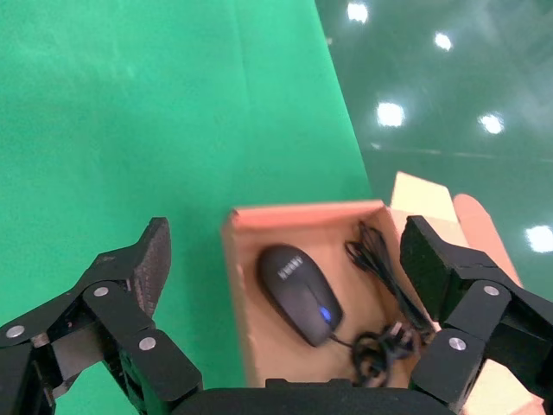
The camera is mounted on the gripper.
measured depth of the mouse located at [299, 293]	34 centimeters
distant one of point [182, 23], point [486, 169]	point [486, 169]
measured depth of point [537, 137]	70 centimeters
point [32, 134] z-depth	35 centimeters
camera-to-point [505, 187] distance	59 centimeters
